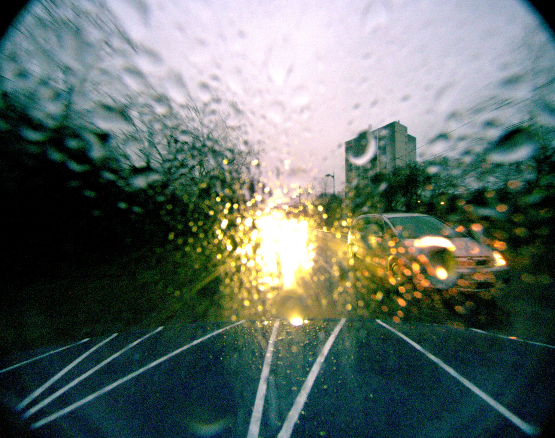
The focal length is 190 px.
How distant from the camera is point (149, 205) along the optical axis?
39.4 feet

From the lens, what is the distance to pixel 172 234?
1114 centimetres

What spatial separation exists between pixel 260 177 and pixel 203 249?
16.8 metres

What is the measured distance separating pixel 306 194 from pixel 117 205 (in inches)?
1177

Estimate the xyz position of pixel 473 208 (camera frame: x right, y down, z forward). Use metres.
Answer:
(30.42, -2.00, 30.41)

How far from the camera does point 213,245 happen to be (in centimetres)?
1128

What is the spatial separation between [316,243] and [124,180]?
35.4ft

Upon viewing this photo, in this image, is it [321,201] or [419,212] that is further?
[321,201]

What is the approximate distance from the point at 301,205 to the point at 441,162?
24.5m

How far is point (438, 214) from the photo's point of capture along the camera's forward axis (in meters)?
34.5

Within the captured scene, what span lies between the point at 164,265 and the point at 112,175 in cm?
431

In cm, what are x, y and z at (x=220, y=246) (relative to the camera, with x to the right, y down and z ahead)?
(-343, 151, 1153)

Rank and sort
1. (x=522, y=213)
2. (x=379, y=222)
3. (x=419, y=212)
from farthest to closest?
1. (x=419, y=212)
2. (x=522, y=213)
3. (x=379, y=222)

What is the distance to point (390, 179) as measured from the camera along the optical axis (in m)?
26.6

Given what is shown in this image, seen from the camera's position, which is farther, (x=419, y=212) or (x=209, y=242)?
(x=419, y=212)

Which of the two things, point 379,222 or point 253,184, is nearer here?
point 379,222

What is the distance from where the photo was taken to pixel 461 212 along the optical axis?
101ft

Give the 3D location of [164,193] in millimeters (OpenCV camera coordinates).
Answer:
(-7477, -1812, 12820)

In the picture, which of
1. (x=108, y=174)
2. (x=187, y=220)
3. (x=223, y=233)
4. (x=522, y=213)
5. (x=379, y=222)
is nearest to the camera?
(x=379, y=222)

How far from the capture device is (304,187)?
3574cm

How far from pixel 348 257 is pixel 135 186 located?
40.1ft

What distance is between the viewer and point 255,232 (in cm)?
2227

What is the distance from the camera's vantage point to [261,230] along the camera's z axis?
26.8m
